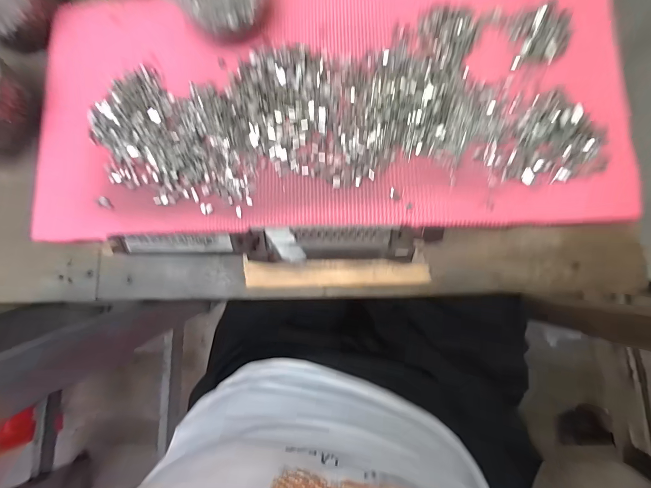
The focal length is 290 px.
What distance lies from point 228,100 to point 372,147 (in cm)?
15.3

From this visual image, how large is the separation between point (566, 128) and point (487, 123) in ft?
0.206

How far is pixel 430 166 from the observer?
269 millimetres

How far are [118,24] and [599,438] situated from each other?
134.6cm

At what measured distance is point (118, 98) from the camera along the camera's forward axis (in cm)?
29.6

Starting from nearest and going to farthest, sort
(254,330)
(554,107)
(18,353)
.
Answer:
(554,107)
(254,330)
(18,353)

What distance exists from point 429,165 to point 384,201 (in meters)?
0.053

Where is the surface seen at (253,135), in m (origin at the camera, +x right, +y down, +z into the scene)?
(-0.070, -0.107, 0.284)

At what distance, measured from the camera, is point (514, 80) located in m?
0.267

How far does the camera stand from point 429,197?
26.7 cm

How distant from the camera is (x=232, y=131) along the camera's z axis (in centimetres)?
28.7

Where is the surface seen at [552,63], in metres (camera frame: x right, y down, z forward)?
(0.208, -0.165, 0.265)

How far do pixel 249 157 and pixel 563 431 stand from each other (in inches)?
45.14

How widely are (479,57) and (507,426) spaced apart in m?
0.409

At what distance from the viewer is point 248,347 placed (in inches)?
16.14

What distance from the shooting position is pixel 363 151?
0.274 meters

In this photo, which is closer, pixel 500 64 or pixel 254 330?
pixel 500 64

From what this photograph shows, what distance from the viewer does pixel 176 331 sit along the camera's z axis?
84.6cm

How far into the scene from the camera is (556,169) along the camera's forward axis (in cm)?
25.3

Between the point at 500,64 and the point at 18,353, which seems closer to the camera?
the point at 500,64

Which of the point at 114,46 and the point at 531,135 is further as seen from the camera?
the point at 114,46

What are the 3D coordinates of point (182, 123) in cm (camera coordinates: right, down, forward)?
(-14.2, -11.9, 28.7)

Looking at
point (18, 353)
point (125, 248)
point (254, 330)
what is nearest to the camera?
point (125, 248)
